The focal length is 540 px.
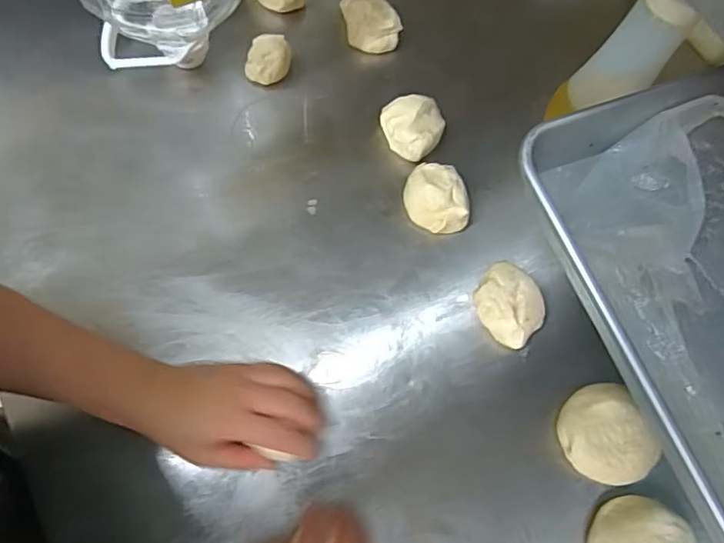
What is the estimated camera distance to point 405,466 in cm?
45.1

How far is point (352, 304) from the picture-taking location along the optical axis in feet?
1.62

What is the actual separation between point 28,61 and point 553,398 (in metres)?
0.64

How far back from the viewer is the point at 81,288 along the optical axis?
0.48 metres

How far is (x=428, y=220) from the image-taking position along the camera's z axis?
515mm

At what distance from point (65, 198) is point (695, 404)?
55.6 cm

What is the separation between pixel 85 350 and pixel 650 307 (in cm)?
38.4

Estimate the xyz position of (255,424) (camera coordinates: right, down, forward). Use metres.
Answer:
(-0.080, 0.115, 0.406)

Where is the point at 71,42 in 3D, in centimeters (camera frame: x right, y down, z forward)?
(-31.0, -24.4, 57.7)

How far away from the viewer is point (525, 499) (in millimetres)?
447

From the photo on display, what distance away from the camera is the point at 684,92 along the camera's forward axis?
37.6cm

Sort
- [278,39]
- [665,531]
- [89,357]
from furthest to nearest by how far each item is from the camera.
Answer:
[278,39] → [665,531] → [89,357]

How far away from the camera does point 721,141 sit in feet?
1.37

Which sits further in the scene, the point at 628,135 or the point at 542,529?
the point at 542,529

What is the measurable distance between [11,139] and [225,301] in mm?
291

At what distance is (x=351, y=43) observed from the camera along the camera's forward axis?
589mm

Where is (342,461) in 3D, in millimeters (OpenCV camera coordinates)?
(-16, 158, 449)

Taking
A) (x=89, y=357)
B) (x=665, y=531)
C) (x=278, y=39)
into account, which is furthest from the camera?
(x=278, y=39)

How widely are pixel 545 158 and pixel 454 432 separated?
0.784ft

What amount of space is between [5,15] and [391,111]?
457 millimetres

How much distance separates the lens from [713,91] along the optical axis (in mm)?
376

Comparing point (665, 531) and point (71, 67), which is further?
point (71, 67)

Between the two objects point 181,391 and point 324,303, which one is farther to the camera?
point 324,303
